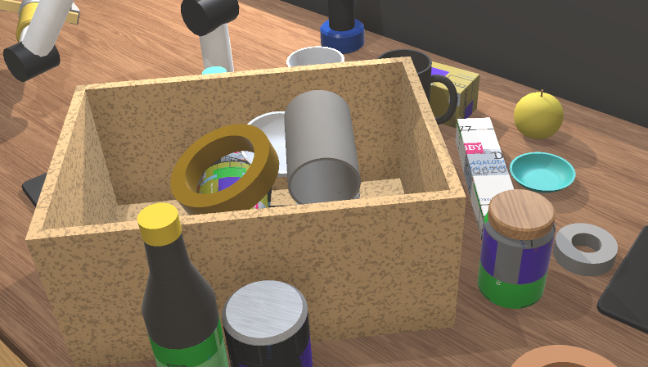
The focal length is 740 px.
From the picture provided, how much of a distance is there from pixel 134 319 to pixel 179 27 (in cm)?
75.2

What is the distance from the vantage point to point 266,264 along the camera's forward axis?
0.67 meters

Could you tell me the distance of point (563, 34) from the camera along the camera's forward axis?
3.376 feet

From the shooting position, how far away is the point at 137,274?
665mm

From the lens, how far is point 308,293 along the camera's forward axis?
702 mm

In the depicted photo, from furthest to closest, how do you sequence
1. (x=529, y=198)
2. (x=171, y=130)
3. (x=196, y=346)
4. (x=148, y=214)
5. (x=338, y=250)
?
1. (x=171, y=130)
2. (x=529, y=198)
3. (x=338, y=250)
4. (x=196, y=346)
5. (x=148, y=214)

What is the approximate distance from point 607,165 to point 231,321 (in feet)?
1.86

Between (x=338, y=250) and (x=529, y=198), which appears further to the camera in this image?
(x=529, y=198)

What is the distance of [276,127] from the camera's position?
0.84 meters

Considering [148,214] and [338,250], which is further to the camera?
[338,250]

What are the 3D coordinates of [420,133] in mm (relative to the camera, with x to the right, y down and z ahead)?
(101, -52, 770)

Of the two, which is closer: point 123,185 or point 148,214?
point 148,214

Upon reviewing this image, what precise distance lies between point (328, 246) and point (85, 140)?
1.035 feet

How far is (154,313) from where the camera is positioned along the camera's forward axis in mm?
584

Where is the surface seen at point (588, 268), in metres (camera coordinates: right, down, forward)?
(0.283, 0.091, 0.791)

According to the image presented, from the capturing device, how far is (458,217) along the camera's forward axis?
2.169ft

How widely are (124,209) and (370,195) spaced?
12.03 inches

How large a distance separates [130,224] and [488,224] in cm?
34.2

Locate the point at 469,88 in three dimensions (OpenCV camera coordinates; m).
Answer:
(0.200, -0.130, 1.018)

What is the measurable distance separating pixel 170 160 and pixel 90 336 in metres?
0.26

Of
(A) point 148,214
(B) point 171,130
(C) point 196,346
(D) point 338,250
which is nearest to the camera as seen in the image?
(A) point 148,214

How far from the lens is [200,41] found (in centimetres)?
100.3

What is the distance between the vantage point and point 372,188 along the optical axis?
93.0cm
